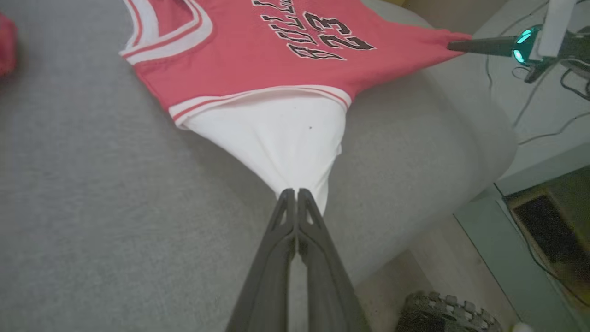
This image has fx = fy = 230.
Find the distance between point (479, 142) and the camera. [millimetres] 405
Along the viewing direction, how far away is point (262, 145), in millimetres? 140
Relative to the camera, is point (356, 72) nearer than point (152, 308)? No
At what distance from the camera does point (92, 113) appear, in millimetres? 158
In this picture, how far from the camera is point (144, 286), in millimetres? 142
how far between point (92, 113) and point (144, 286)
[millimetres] 128
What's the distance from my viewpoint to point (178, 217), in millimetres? 160
